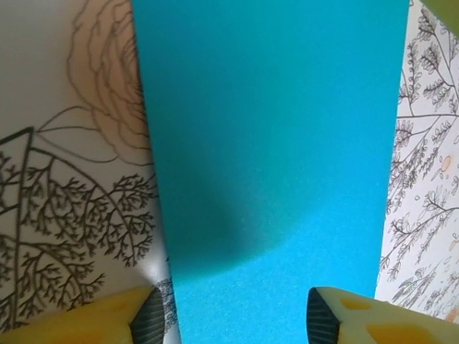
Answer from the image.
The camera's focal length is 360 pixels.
tell me up or down in the wrist image to point at the paper at column 45, row 226 Up.
How much more must the gripper move forward for its fingers to be level with the blue sheet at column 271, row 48? Approx. 0.025 meters.
From what the wrist cam shows, up or down to be dead-on the blue sheet? Up.
